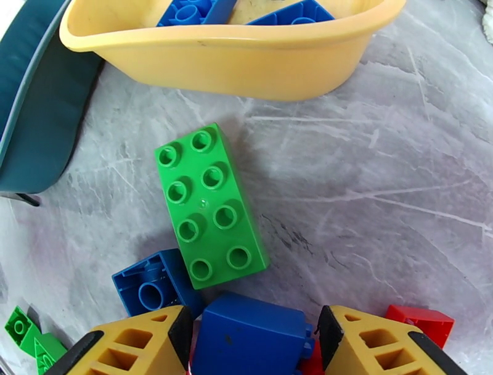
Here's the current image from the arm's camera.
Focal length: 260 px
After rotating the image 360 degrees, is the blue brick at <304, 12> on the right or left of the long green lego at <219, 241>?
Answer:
Right.
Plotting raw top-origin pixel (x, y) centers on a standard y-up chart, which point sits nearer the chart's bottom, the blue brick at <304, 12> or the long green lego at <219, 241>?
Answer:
The blue brick.
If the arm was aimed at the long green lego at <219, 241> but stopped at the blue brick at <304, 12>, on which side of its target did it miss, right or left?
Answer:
Right.
